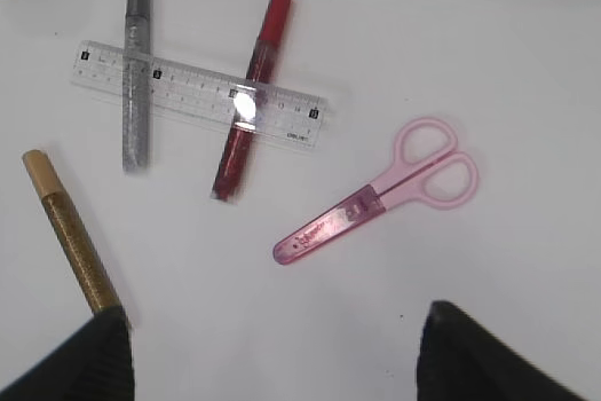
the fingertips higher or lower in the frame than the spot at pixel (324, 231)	Lower
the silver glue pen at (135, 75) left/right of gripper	Left
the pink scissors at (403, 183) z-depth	31.7 centimetres
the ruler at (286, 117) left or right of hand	Right
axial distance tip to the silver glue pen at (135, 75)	24.8 centimetres
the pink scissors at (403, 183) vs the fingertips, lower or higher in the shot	Higher
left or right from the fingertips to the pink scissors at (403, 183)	Right
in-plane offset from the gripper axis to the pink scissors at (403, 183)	7.8 centimetres to the right, then 4.9 centimetres down
